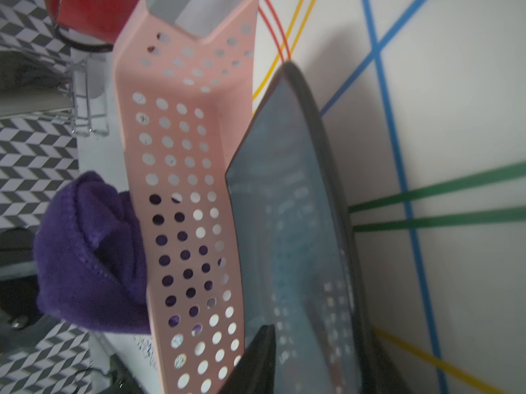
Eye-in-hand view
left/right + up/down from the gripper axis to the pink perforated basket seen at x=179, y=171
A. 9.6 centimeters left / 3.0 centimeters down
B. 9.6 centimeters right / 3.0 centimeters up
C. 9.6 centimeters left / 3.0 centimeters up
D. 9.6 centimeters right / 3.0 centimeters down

C

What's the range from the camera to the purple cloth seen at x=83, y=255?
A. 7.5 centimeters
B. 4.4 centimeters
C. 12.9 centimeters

C

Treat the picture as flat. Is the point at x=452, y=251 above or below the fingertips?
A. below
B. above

B

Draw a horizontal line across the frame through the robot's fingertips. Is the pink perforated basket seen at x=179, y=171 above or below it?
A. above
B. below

A

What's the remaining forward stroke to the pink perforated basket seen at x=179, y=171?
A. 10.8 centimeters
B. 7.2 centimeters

A

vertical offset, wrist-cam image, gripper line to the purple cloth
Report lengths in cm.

0.5 centimeters up

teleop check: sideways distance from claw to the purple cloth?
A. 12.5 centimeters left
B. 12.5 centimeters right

A

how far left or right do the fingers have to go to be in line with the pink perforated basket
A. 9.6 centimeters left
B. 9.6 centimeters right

A

